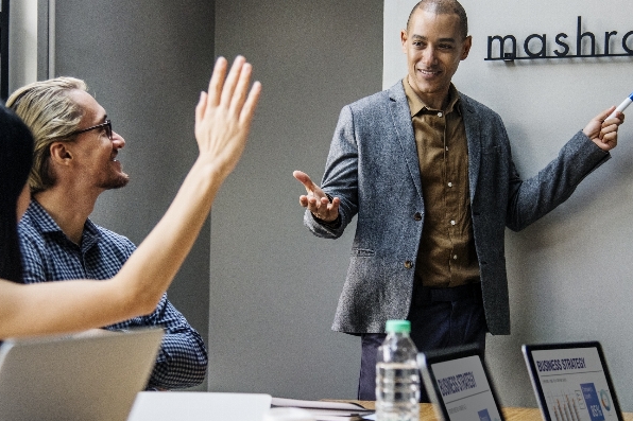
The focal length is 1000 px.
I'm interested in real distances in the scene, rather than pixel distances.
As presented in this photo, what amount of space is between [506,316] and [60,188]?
1380mm

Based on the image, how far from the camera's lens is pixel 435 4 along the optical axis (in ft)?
9.92

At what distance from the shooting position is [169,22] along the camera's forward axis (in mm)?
5074

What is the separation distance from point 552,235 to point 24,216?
164cm

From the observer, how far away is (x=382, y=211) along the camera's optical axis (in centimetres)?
304

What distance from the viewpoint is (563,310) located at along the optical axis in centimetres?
314

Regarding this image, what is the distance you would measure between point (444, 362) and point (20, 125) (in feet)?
2.54

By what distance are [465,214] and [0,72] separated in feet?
6.32

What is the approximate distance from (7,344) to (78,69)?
3.47 meters

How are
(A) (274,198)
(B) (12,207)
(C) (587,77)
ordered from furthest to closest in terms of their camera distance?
1. (A) (274,198)
2. (C) (587,77)
3. (B) (12,207)

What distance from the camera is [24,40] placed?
3.89 m

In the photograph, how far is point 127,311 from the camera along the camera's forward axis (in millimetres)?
1448

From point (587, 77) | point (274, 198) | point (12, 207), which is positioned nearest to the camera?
point (12, 207)

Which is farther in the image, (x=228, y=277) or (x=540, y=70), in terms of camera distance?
(x=228, y=277)

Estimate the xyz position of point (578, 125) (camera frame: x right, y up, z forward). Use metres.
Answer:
(0.81, 0.26, 3.13)

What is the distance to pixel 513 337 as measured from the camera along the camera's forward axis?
3182 millimetres

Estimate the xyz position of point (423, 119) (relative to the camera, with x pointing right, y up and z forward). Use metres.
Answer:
(0.33, 0.28, 3.08)

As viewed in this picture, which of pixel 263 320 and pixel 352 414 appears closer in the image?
pixel 352 414

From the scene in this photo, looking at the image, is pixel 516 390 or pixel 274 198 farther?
pixel 274 198

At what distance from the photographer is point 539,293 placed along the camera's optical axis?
316 centimetres

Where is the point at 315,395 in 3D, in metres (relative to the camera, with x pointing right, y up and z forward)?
(0.00, -1.02, 5.50)

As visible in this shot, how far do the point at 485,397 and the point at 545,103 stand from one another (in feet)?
6.65

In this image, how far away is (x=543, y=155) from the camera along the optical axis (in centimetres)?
317
